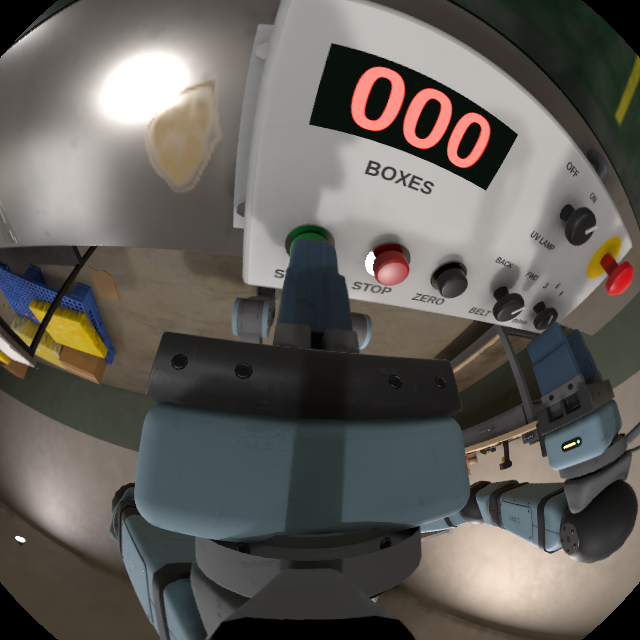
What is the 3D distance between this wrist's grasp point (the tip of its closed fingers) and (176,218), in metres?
0.141

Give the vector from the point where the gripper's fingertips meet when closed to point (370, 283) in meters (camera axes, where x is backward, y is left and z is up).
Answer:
(-0.038, -0.041, -0.002)

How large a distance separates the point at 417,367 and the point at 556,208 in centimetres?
16.0

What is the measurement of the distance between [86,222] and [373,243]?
27.4cm

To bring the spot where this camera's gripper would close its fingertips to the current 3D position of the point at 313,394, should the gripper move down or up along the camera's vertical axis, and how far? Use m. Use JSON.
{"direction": "down", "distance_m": 0.046}

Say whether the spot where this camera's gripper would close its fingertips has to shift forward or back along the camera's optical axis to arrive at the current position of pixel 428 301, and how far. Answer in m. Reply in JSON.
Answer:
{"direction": "forward", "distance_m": 0.054}

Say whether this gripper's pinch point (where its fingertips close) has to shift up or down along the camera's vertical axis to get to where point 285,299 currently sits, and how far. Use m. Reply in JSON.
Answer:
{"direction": "down", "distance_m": 0.020}

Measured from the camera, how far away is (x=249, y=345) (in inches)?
2.61

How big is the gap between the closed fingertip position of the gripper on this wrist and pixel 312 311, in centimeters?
4.7

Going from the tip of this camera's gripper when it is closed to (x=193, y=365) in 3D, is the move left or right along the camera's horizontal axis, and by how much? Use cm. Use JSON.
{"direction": "left", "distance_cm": 2.7}

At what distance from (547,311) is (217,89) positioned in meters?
0.320

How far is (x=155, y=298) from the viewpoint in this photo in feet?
4.463

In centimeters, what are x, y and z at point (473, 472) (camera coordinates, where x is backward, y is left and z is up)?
(-180.6, -151.2, -150.3)

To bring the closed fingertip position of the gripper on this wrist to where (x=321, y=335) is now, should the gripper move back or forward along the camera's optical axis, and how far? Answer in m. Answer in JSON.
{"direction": "back", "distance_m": 0.044}

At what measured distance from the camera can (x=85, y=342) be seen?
1348 millimetres

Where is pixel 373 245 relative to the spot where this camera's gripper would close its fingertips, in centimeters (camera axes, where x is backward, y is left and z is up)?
(-1.2, -3.8, 1.7)

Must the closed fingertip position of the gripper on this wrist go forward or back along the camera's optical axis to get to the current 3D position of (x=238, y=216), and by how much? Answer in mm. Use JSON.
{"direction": "forward", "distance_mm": 53}

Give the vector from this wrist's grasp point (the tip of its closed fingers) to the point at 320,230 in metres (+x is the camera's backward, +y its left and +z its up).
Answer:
(-0.002, -0.007, 0.022)

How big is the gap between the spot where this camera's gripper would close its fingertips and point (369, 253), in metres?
0.041

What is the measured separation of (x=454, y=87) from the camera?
0.207ft
